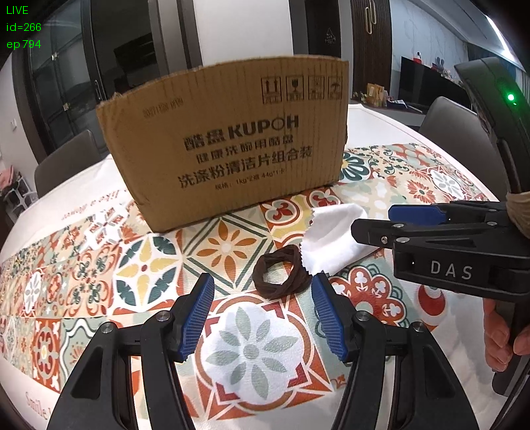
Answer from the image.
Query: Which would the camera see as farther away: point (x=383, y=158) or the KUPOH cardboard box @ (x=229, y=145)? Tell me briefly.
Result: Point (x=383, y=158) is the more distant one.
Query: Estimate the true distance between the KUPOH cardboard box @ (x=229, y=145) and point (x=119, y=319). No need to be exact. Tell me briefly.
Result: Roughly 7 inches.
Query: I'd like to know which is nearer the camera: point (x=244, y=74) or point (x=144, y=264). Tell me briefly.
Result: The closer one is point (x=244, y=74).
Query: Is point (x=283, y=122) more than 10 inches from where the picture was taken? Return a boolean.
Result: false
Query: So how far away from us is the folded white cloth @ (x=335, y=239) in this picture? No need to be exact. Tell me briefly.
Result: The folded white cloth @ (x=335, y=239) sits about 7 inches away.
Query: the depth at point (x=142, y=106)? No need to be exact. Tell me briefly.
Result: Maybe 5 inches.
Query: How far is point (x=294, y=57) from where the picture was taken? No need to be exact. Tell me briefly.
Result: It's 5 inches away.
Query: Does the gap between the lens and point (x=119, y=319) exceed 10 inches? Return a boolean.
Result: false
